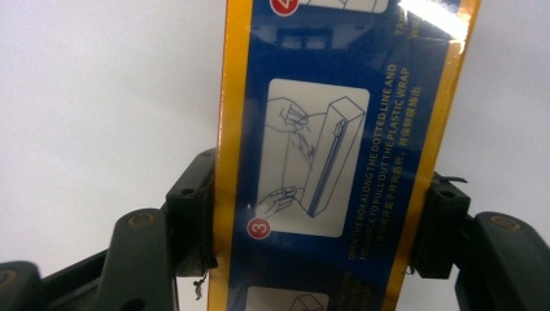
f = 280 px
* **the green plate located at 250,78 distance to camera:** Not found
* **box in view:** Yes
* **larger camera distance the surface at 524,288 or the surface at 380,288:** The surface at 380,288
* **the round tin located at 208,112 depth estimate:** No round tin in view
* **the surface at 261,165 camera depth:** 70 mm
